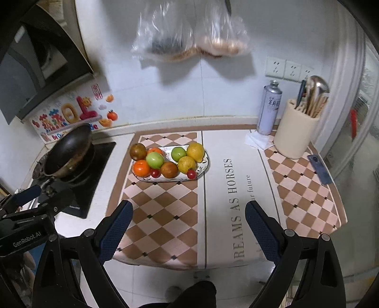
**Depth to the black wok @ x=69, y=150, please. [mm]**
Approx. 563 mm

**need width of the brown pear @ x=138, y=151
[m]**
Approx. 0.06 m

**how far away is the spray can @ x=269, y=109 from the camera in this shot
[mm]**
Approx. 495 mm

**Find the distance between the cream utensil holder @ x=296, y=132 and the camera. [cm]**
Approx. 41 cm

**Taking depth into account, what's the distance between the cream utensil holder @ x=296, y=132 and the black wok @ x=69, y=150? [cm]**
Approx. 101 cm

